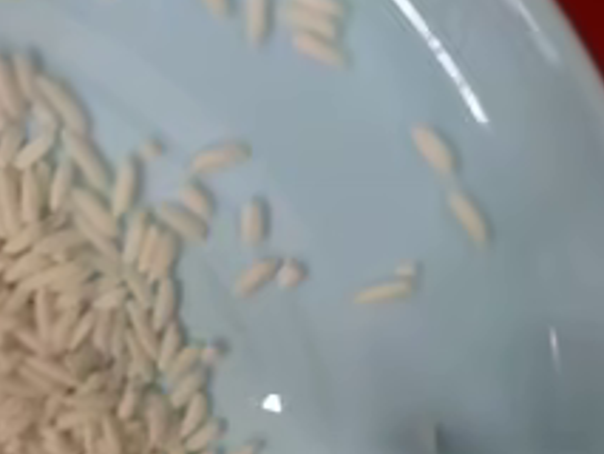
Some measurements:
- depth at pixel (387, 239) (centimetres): 10.0
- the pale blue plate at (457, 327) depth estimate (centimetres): 10.0
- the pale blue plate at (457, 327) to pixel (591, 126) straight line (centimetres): 2.7
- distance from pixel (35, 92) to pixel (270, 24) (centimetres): 2.8
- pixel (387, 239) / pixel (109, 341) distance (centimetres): 3.7
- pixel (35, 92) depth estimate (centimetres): 10.6
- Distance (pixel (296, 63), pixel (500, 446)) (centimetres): 4.8
